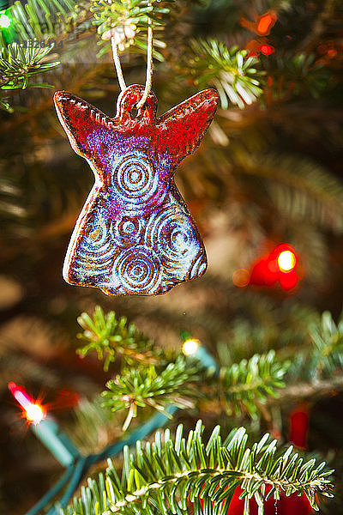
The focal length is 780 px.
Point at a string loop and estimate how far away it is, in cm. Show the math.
Position in the image: (148, 65)
Edge pixels: (138, 111), (149, 17)
Span in pixels = sqrt((149 - 138)**2 + (111 - 17)**2) = 95 px
Real span ~ 3.5 cm
Distance = focal length * real span / span in pixels = 780 * 3.5 / 95 = 28.7 cm
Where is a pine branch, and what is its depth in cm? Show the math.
Position in the image: (201, 475)
Edge pixels: (62, 511), (324, 464)
Span in pixels = sqrt((324 - 62)**2 + (511 - 464)**2) = 266 px
Real span ~ 8.9 cm
Distance = focal length * real span / span in pixels = 780 * 8.9 / 266 = 26.1 cm
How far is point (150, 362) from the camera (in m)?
0.316
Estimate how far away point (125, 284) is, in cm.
29.9
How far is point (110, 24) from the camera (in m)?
0.265
